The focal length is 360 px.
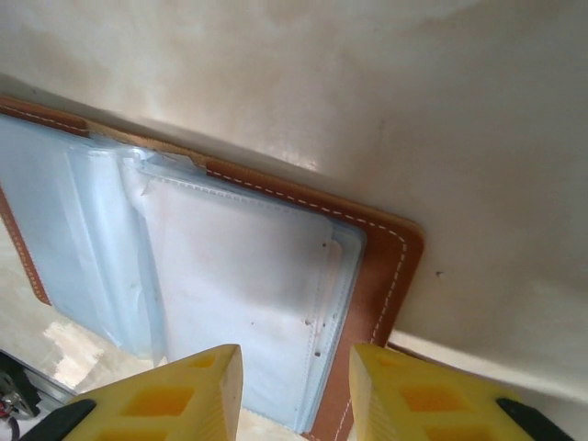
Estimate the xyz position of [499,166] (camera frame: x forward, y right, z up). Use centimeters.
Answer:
(6.9, 3.9, 1.1)

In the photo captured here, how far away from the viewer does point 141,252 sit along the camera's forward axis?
0.369ft

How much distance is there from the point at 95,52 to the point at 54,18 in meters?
0.014

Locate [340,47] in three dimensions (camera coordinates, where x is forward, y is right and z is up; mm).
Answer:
(70, 9, 35)

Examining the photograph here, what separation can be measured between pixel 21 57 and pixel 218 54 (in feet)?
0.240

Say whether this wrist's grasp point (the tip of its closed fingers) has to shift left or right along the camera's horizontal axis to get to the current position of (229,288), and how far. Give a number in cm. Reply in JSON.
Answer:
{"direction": "left", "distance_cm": 2.0}

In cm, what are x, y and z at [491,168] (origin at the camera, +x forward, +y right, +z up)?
(6.9, 3.8, 1.1)

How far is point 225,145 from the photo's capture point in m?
0.093

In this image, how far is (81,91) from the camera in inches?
4.18

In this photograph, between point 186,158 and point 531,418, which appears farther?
point 186,158

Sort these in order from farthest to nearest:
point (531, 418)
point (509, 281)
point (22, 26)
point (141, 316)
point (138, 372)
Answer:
point (138, 372), point (141, 316), point (22, 26), point (509, 281), point (531, 418)

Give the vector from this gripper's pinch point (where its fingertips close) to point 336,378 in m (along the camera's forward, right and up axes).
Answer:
(0.019, 0.013, -0.012)

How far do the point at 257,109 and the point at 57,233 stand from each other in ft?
0.304

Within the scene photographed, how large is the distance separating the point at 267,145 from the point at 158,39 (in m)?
0.037

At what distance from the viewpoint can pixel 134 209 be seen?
0.102m

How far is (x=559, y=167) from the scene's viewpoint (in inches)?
2.53

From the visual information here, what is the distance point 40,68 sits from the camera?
0.357 feet

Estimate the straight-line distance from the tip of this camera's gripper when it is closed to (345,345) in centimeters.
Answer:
1.8

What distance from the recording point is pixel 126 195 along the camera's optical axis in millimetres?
101

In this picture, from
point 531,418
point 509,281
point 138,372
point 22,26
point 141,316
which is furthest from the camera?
point 138,372

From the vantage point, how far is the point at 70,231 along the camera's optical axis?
12.3 cm

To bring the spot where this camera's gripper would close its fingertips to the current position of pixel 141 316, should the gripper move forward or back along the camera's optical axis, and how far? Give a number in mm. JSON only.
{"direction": "forward", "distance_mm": 40}

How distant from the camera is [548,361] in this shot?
8.4 centimetres

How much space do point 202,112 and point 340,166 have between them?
38mm

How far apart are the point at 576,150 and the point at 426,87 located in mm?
28

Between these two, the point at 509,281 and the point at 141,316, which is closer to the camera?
the point at 509,281

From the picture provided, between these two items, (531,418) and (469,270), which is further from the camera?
(469,270)
